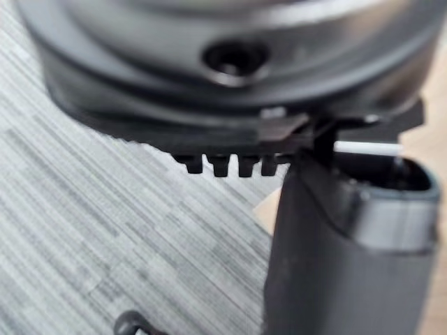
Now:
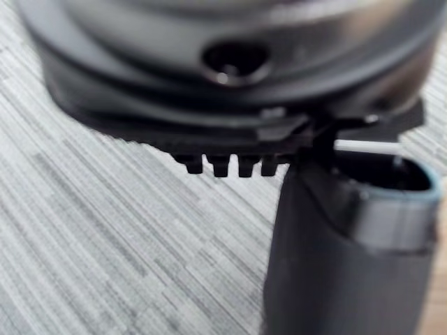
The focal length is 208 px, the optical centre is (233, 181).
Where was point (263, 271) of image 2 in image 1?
[225, 230]
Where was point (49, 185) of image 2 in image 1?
[23, 159]
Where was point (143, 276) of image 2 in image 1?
[115, 236]
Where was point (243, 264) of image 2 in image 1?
[207, 225]
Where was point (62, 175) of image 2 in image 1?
[34, 149]
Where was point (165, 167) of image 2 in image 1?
hidden
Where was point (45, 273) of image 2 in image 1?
[25, 236]
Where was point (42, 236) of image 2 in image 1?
[19, 205]
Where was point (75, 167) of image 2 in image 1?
[45, 141]
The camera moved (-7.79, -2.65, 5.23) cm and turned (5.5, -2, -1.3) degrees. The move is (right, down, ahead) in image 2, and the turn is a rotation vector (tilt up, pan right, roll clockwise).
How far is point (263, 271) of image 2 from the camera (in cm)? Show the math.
Same point in image 1: (225, 230)
Lens distortion: small
Without the rotation = (225, 230) rotated by (-5.5, 2, 1.3) degrees = (231, 251)
Parallax in x = 231 - 263 = -32 px
Pixels from centre = 231 - 233 = -2 px
Depth = (focal length × move right - pixels from centre × move ahead) / parallax = (208 × (-7.79) - (-2) × 5.23) / (-32) = (-1620.32 - (-10.46)) / (-32) = -1609.86 / (-32) = 50.3 cm
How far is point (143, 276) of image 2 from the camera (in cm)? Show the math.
Same point in image 1: (115, 236)
Lens distortion: small
Without the rotation = (115, 236) rotated by (-5.5, 2, 1.3) degrees = (120, 254)
Parallax in x = 120 - 143 = -23 px
Pixels from centre = 120 - 233 = -113 px
Depth = (focal length × move right - pixels from centre × move ahead) / parallax = (208 × (-7.79) - (-113) × 5.23) / (-23) = (-1620.32 - (-590.99)) / (-23) = -1029.33 / (-23) = 44.8 cm
